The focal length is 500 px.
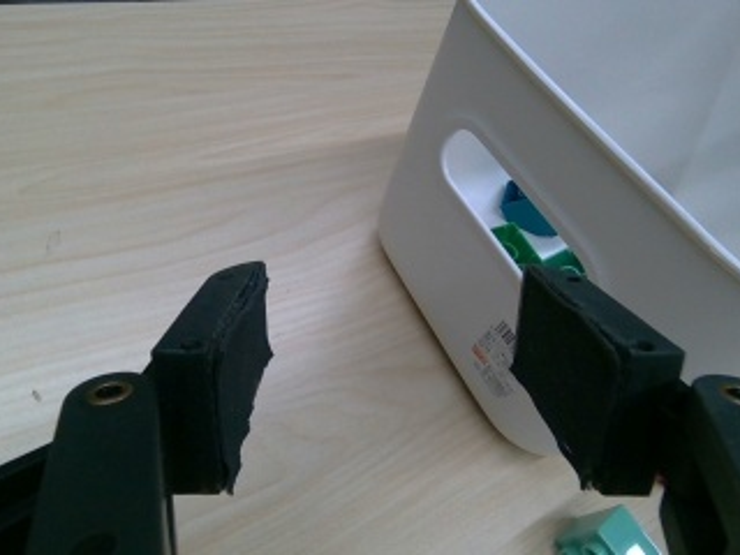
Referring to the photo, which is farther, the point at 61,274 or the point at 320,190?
the point at 320,190

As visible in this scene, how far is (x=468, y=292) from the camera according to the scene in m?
0.224

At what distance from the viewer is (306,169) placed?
32.0 centimetres

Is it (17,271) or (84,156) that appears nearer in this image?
(17,271)

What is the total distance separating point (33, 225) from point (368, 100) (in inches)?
9.45

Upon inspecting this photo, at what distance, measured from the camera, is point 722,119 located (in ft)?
1.118

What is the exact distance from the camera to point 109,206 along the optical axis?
0.869ft

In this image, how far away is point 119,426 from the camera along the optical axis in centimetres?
6.2

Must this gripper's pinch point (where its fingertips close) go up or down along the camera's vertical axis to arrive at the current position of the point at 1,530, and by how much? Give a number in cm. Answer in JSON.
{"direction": "down", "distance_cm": 2.4}

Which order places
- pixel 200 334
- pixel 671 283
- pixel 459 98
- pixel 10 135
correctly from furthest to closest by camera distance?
pixel 10 135, pixel 459 98, pixel 671 283, pixel 200 334

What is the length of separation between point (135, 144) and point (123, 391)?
0.267 m

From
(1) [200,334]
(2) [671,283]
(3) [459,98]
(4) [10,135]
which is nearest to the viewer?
(1) [200,334]

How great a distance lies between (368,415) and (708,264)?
0.501 feet

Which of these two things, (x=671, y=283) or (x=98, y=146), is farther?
(x=98, y=146)

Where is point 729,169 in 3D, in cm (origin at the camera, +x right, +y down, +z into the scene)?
(24.2, -7.2, 34.5)

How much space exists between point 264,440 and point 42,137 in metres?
0.217

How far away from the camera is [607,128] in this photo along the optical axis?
0.360 m

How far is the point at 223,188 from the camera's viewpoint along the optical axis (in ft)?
0.960

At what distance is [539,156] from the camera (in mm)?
169

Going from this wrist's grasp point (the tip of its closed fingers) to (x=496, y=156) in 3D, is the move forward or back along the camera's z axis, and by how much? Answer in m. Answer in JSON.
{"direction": "forward", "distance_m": 0.073}

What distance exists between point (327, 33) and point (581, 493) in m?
0.380

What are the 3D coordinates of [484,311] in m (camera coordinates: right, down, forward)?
(0.049, 0.014, 0.217)

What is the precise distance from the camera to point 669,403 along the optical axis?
6.6cm

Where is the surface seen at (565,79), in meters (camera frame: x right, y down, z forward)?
(0.114, -0.115, 0.296)

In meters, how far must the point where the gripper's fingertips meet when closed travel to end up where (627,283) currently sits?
0.085

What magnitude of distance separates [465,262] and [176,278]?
0.143m

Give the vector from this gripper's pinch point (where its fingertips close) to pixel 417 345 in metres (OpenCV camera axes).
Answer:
(0.019, 0.029, 0.153)
